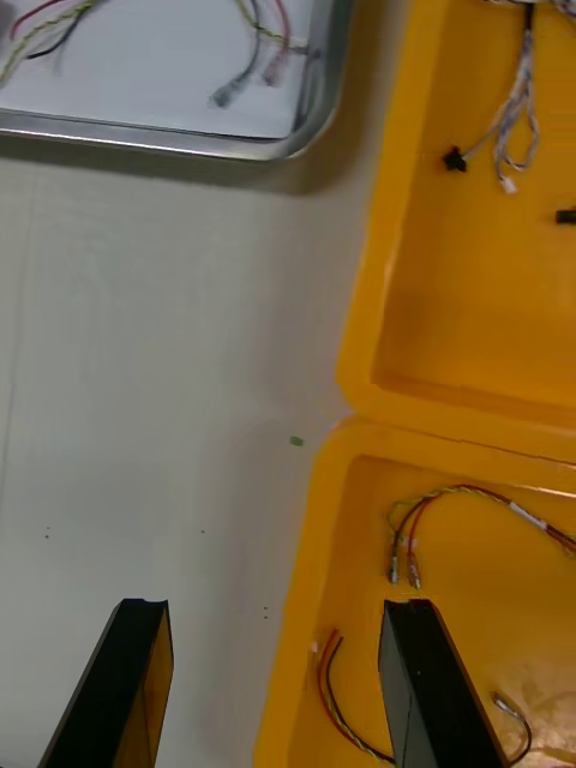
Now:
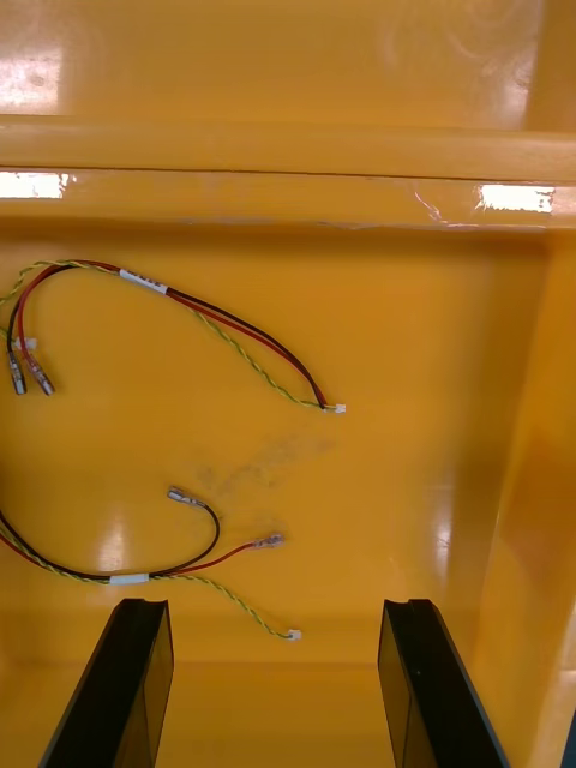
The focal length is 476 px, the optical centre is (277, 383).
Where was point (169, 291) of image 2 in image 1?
[548, 527]
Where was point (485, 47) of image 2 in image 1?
out of view
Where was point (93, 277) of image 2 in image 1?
[483, 503]
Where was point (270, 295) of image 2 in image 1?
out of view
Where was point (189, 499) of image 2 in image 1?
[511, 710]
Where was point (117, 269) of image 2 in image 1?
[508, 501]
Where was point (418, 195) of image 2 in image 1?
out of view
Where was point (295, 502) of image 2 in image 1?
out of view
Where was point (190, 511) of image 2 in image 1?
[505, 720]
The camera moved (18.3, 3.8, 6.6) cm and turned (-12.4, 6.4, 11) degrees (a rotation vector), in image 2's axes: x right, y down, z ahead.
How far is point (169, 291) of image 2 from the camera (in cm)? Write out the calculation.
Same point in image 1: (548, 527)
Lens distortion: small
Without the rotation = (548, 527) rotated by (12.4, -6.4, -11) degrees = (486, 371)
Parallax in x = 486 − 169 = 317 px
Pixels from centre = 486 − 277 = 209 px
Depth = (focal length × move right − pixels from centre × move ahead) ÷ parallax = (476 × 18.3 − 209 × 6.6) ÷ 317 = (8710.8 − 1379.4) ÷ 317 = 7331.4 ÷ 317 = 23.1 cm
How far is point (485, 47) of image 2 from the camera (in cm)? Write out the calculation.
Same point in image 1: out of view, so can't triangulate
Estimated depth ≈ 20.2 cm
